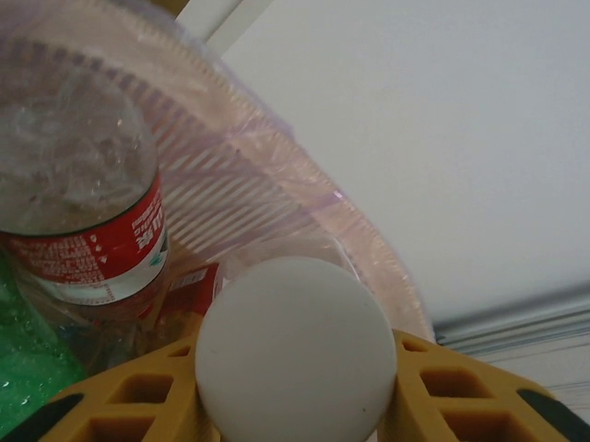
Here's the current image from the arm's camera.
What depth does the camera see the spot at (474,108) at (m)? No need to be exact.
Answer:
Approx. 0.48 metres.
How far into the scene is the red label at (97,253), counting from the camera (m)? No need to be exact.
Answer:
Approx. 0.13 metres.
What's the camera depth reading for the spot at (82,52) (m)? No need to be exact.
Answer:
Approx. 0.13 metres.
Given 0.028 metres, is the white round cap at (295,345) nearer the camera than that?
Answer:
No.
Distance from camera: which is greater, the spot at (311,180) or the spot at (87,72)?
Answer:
The spot at (311,180).
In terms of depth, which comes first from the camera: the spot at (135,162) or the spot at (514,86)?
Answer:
The spot at (135,162).
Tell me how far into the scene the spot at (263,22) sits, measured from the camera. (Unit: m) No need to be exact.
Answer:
Approx. 0.41 metres.
